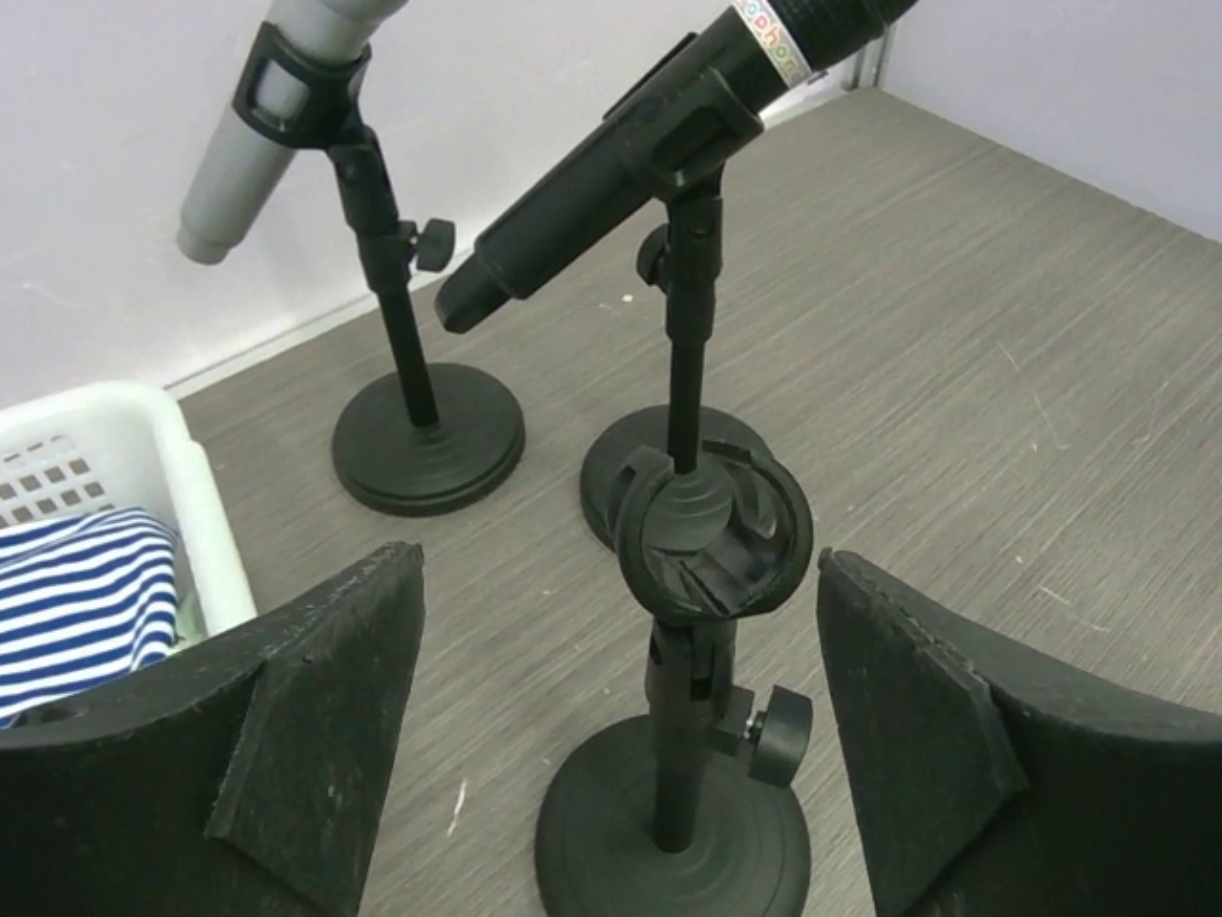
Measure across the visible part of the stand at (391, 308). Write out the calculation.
Physical size ≈ 22.6 cm
Endpoints: (324, 65), (448, 511)
Size in pixels = √((448 - 324)² + (511 - 65)²) = 463 px
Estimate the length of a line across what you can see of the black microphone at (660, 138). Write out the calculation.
Physical size ≈ 3.7 cm
Endpoints: (627, 98), (695, 180)
Size in pixels = √((695 - 627)² + (180 - 98)²) = 107 px
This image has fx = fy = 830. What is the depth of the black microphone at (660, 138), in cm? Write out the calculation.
Distance from the camera = focal length × physical size / size in pixels = 830 × 3.7 / 107 = 28.7 cm
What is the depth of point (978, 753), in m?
0.081
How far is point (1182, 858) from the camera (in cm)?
5.6
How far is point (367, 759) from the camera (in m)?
0.119
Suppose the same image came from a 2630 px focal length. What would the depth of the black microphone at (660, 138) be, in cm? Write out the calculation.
Distance from the camera = focal length × physical size / size in pixels = 2630 × 3.7 / 107 = 90.9 cm
